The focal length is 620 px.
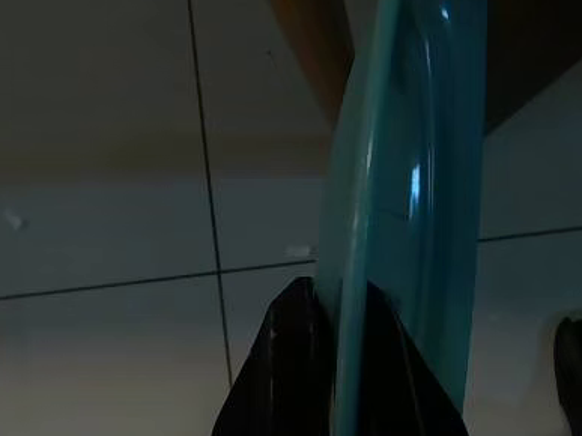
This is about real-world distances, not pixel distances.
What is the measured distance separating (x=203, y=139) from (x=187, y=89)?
0.06 meters

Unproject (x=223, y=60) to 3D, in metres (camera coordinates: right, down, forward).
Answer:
(-0.078, -0.182, 0.693)

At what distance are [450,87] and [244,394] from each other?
0.437 ft

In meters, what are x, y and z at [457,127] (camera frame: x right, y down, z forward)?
(0.052, -0.029, 0.190)

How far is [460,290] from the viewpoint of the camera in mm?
199

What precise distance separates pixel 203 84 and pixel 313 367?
64.6cm

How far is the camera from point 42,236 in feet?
2.32

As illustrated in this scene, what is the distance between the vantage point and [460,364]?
0.21m

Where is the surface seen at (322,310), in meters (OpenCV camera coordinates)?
(0.005, 0.014, 0.093)

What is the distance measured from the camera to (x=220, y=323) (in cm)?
67.1

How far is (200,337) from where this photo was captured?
0.67 metres

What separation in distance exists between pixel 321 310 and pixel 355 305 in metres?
0.01

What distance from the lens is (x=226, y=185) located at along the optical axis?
0.68m

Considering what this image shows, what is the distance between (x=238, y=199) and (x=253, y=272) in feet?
0.28

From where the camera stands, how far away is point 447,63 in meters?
0.18

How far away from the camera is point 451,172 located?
196 millimetres

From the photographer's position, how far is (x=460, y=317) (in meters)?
0.20

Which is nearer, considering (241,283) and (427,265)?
(427,265)

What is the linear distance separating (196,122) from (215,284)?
0.611 feet
